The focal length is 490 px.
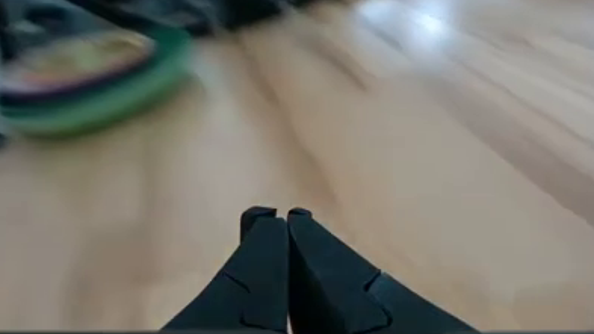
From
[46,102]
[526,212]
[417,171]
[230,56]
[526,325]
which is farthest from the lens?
[230,56]

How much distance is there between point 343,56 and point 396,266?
31.6 cm

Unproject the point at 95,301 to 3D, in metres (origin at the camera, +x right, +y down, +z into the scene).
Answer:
(-0.123, 0.082, 0.291)

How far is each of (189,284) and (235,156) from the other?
14.1cm

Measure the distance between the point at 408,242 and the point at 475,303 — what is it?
0.051m

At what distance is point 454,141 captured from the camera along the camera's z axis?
0.360m

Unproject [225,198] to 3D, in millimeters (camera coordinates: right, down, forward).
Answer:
(-53, 23, 356)

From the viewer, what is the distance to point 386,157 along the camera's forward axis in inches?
14.11

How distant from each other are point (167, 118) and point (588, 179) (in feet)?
1.218

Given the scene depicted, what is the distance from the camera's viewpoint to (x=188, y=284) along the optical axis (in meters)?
0.289

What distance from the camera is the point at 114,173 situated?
1.407ft

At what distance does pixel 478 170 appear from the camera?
1.073 ft

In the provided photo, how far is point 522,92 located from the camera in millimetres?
396

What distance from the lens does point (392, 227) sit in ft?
0.976

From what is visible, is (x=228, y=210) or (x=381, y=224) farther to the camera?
(x=228, y=210)

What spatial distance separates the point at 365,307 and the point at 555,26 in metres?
0.501

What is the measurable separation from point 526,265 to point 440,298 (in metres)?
0.047

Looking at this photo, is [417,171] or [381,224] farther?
[417,171]

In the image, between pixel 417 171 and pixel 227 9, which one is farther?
pixel 227 9

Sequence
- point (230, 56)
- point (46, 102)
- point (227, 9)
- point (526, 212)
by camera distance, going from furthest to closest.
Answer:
1. point (227, 9)
2. point (230, 56)
3. point (46, 102)
4. point (526, 212)

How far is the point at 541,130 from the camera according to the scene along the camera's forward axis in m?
0.349

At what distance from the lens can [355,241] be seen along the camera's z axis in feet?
0.966

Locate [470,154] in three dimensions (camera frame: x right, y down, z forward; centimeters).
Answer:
(11.5, -0.8, 34.2)
